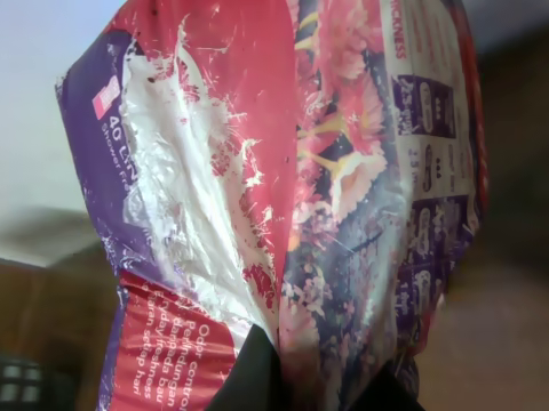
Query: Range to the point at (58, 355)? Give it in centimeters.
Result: About 58.0 centimeters
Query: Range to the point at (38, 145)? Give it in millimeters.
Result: About 393 millimeters
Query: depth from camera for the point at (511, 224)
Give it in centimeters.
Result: About 19.0 centimeters
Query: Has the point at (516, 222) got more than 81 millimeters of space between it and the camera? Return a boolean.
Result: True
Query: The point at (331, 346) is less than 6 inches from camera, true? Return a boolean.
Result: True
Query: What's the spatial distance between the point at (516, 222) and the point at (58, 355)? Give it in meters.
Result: About 0.637 meters
